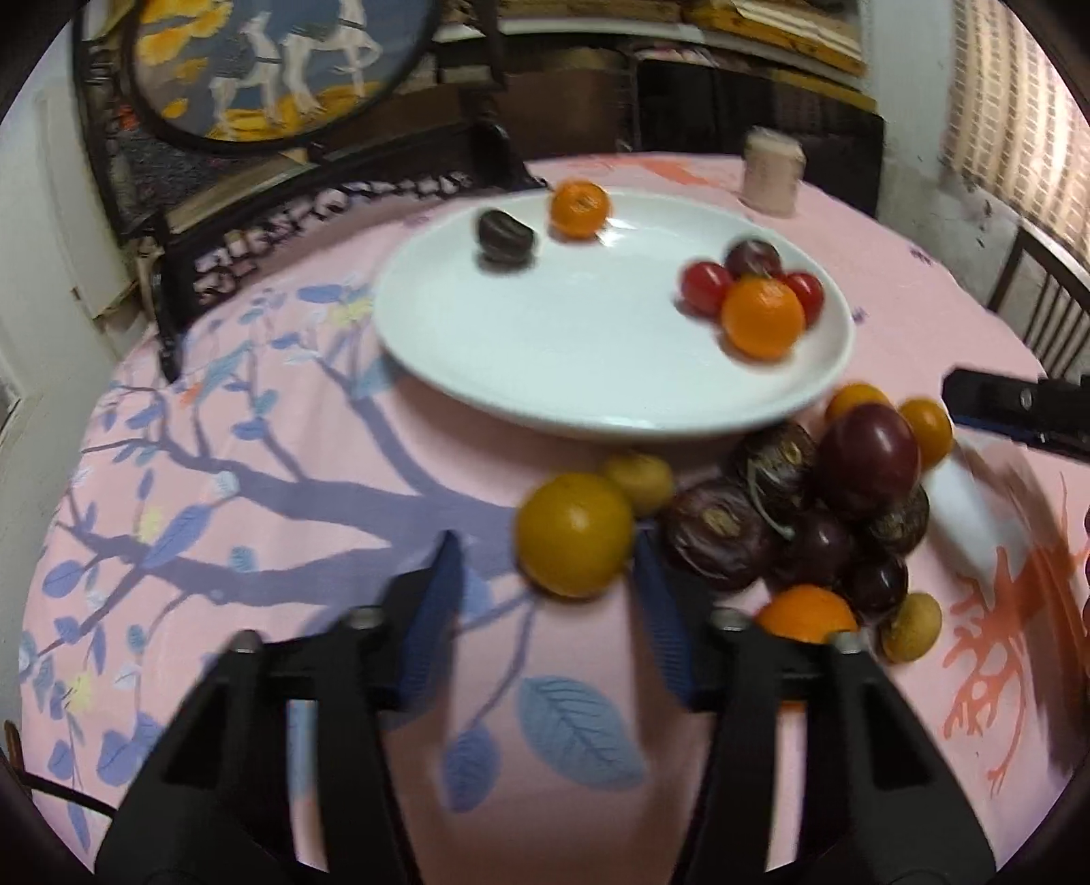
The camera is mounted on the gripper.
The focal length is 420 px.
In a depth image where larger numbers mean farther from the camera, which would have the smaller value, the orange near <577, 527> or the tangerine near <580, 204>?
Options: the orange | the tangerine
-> the orange
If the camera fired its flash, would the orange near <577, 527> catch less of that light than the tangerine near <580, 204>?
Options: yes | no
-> no
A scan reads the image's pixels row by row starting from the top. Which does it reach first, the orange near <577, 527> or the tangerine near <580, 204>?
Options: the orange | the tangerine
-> the tangerine
